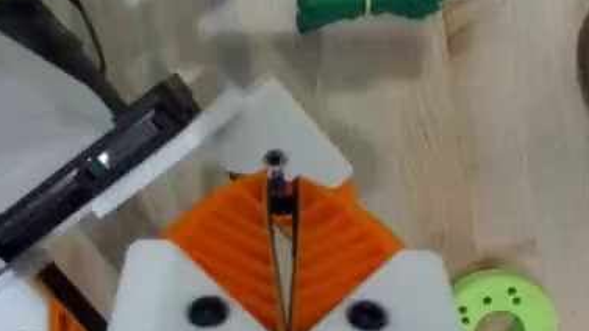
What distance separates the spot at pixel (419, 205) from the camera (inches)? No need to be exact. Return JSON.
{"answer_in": 17}

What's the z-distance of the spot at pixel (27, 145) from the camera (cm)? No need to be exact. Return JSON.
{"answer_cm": 19}

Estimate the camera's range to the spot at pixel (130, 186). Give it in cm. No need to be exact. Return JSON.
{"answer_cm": 22}

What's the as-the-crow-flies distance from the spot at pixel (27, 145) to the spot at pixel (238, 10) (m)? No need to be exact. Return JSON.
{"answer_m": 0.23}

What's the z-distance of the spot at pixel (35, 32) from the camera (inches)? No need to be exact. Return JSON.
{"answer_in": 9}

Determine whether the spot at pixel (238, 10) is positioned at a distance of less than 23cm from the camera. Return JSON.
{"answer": false}

